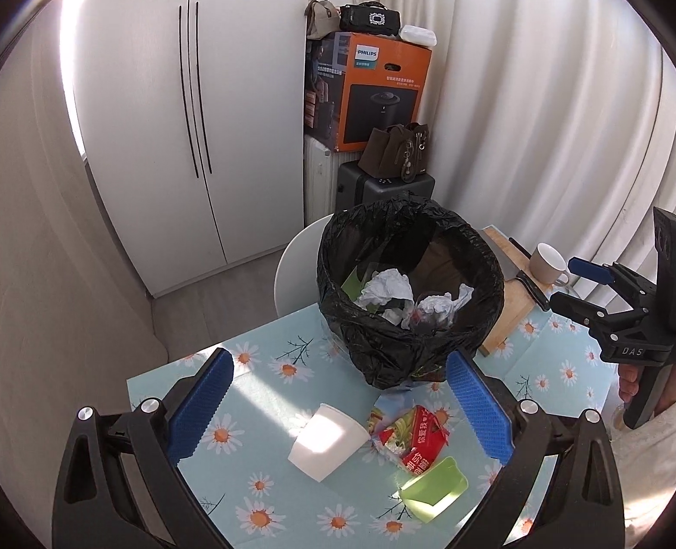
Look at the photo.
**Tell me how far into the scene the white chair sits, measured from the camera.**
It's about 50cm away.

**Work out whether the spot at pixel (177, 408) or the spot at pixel (312, 163) is the more distant one.**
Probably the spot at pixel (312, 163).

**What is the Euclidean distance between the spot at pixel (319, 126) and the spot at pixel (483, 329)?**
Best guess: 113cm.

**closer to camera: the white paper cup at (327, 440) or the spot at pixel (430, 79)?**
It looks like the white paper cup at (327, 440) is nearer.

**Locate a red snack wrapper and estimate the distance from the camera (centimetres).**
(415, 440), 30cm

